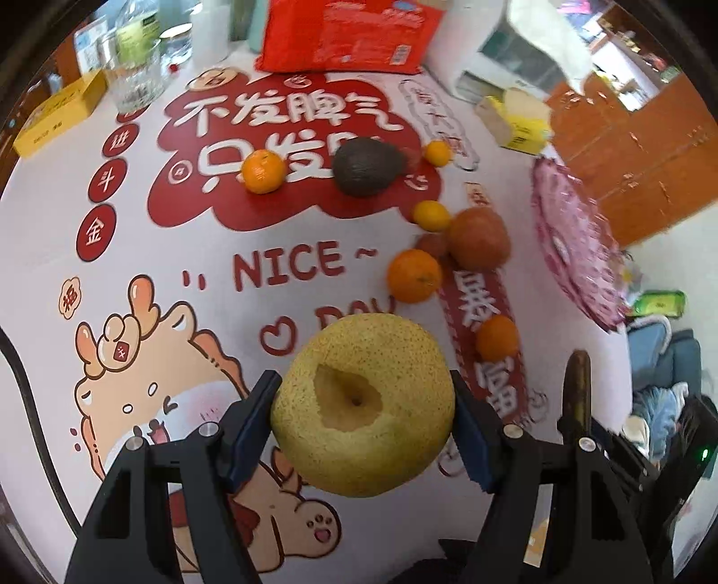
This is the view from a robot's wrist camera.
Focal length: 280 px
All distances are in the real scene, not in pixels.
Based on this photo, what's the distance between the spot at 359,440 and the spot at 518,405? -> 10.4 inches
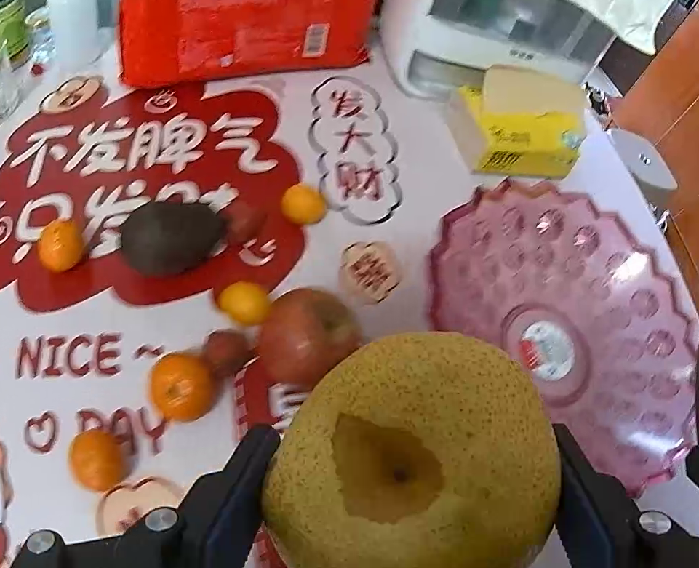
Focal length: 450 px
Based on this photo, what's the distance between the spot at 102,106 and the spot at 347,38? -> 11.2 inches
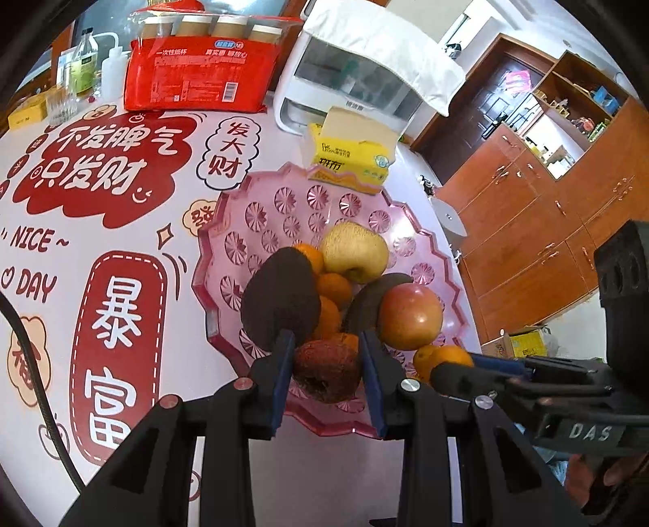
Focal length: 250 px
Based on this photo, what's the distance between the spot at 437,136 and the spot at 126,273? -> 131.4 inches
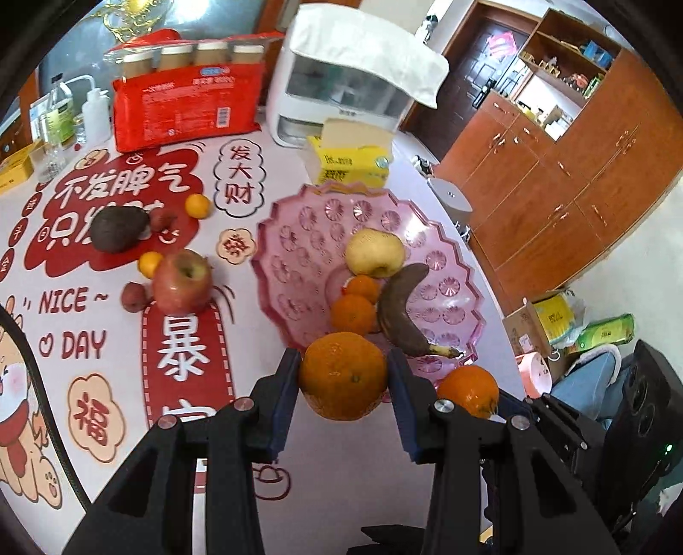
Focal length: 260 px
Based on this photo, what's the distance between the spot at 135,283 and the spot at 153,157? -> 11.1 inches
